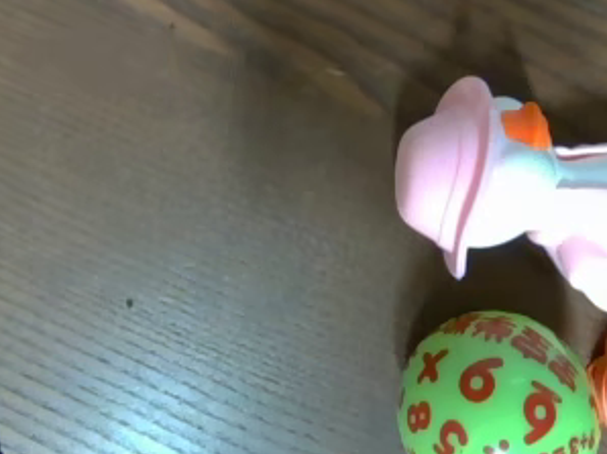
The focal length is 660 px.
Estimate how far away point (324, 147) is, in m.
0.260
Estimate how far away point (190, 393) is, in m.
0.259
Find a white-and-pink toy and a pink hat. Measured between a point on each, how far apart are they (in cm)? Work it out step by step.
White-and-pink toy: pixel (603, 202), depth: about 21.6 cm
Pink hat: pixel (445, 165), depth: about 21.7 cm
Offset across the image: about 5.4 cm
Depth offset = 21.7 - 21.6 = 0.1 cm
Straight-line distance = sqrt(offset across the image^2 + depth offset^2) = sqrt(5.4^2 + 0.1^2) = 5.4 cm
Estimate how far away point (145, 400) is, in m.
0.258
